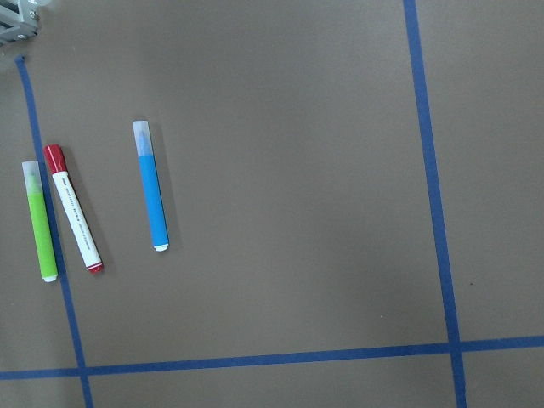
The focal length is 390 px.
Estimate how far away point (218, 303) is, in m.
0.402
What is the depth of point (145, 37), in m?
0.397
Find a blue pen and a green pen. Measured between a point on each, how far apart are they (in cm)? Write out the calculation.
Blue pen: pixel (150, 180), depth ≈ 39.7 cm
Green pen: pixel (31, 169), depth ≈ 42.8 cm
Offset across the image ≈ 14.1 cm
Depth offset = 42.8 − 39.7 = 3.1 cm
Total distance = √(offset across the image² + depth offset²) = √(14.1² + 3.1²) = 14.4 cm
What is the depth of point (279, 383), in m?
0.395
